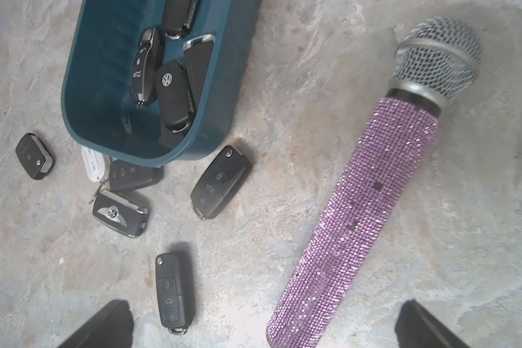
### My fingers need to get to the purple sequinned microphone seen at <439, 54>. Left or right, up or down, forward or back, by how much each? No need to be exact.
The fingertips will meet the purple sequinned microphone after a gripper-frame move of 10 cm to the right, 6 cm up and 11 cm forward.

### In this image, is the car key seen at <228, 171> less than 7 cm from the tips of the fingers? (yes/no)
no

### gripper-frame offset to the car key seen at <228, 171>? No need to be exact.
In the tool frame, the offset from the fingertips to the car key seen at <228, 171> is 3 cm to the left, 4 cm down and 15 cm forward.

